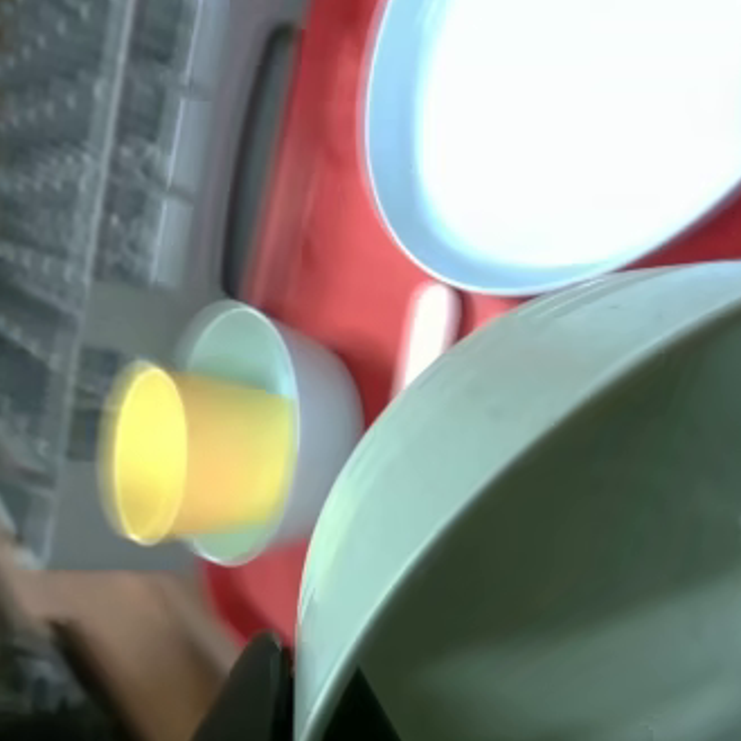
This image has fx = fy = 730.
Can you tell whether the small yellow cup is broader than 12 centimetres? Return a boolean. false
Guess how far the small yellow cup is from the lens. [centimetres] 28.4 centimetres
